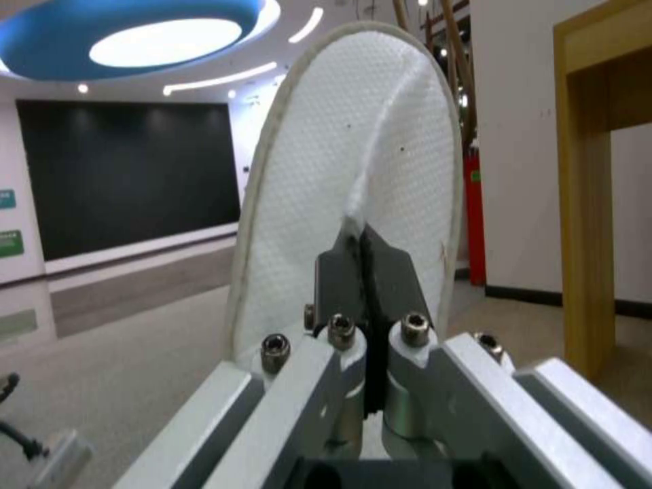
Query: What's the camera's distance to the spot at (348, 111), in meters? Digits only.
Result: 0.165
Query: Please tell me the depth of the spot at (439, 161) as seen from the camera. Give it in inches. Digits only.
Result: 6.7
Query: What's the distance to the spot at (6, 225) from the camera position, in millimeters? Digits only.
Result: 4396
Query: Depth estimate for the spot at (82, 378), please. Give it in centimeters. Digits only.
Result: 165.5
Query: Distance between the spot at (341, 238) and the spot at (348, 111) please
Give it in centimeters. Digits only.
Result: 5.9
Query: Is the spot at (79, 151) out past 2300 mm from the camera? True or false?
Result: true
